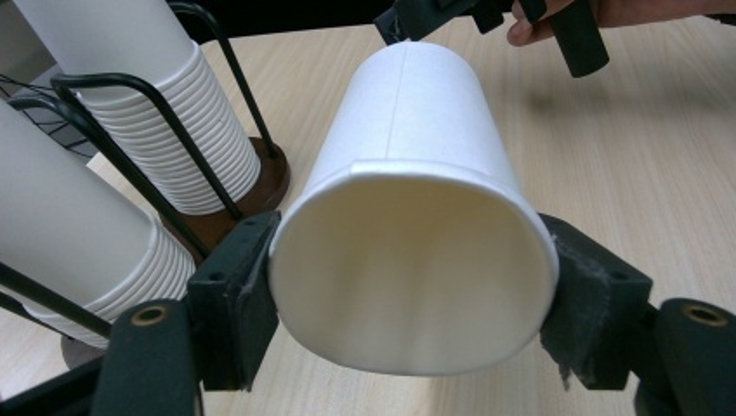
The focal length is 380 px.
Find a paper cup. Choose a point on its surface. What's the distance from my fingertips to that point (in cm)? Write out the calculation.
Where the fingertips would meet: pixel (400, 233), depth ≈ 11.4 cm
Paper cup: pixel (412, 281), depth ≈ 8.1 cm
Ahead = object depth - fingertip depth = 8.1 - 11.4 = -3.3 cm
Right of the fingertips ≈ 0.0 cm
Down from the fingertips ≈ 0.8 cm
Total distance = √(ahead² + right² + down²) = √((-3.3)² + 0.0² + 0.8²) = 3.4 cm
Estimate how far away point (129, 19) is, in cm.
18.7
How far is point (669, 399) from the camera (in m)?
0.060
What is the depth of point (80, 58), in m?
0.187
